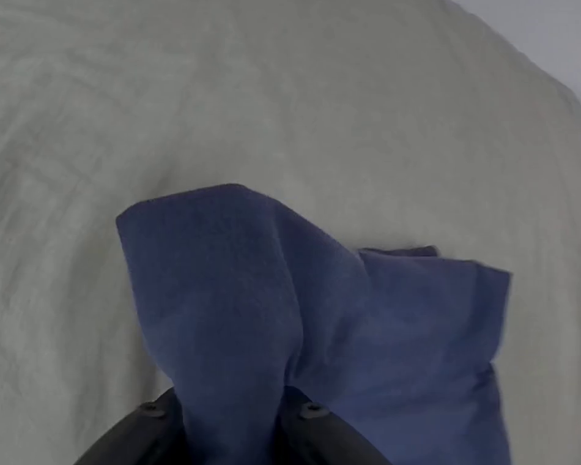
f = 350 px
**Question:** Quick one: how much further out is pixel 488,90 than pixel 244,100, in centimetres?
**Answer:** 20.2

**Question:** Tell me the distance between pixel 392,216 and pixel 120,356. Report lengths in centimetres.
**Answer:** 20.3

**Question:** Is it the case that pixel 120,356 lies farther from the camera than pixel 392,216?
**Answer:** nope

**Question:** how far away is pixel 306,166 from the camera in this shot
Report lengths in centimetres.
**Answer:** 24.0

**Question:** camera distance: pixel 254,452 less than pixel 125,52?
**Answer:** yep

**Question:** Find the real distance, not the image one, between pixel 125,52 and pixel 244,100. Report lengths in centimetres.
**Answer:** 10.4

